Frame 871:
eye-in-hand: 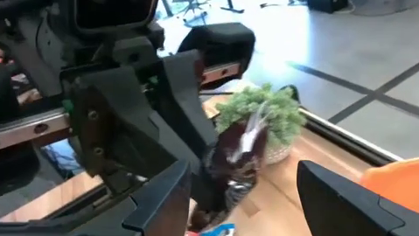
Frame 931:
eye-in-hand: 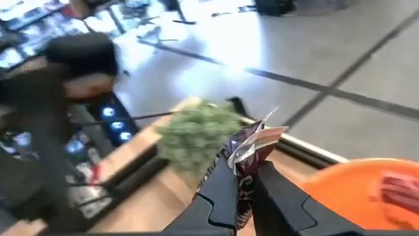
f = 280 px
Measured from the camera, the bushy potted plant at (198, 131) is 444 mm away.
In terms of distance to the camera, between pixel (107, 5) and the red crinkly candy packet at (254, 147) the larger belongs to pixel (107, 5).
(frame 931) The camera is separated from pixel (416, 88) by 1677 mm.
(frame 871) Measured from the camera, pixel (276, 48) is 3015 mm away.
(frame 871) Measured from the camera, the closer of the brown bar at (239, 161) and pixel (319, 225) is pixel (319, 225).
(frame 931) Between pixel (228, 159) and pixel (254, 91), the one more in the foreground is pixel (228, 159).
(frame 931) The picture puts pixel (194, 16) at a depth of 4746 mm.
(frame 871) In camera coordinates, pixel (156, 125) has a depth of 136 mm.
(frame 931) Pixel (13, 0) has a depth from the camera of 3646 mm.
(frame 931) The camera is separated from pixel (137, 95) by 3150 mm.
